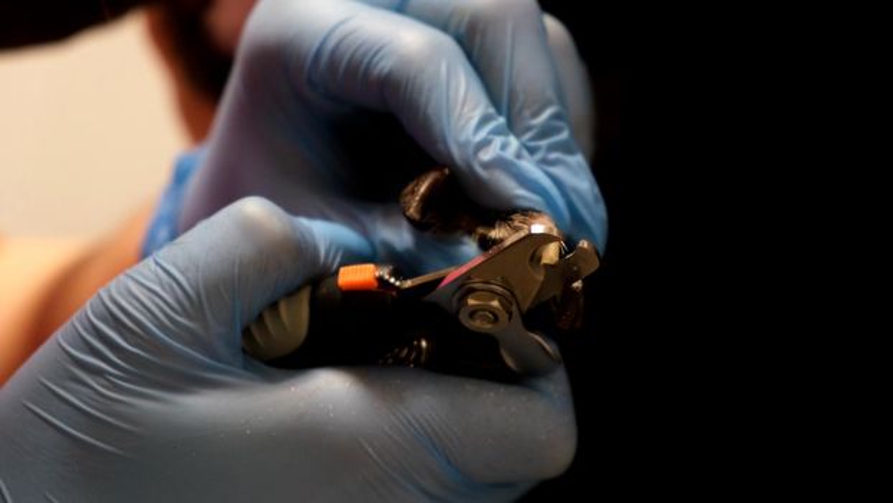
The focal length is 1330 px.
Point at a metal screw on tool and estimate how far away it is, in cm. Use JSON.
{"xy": [484, 311], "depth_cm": 29.0}
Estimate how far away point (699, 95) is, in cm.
34.4
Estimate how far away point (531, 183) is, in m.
0.311
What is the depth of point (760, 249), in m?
0.341
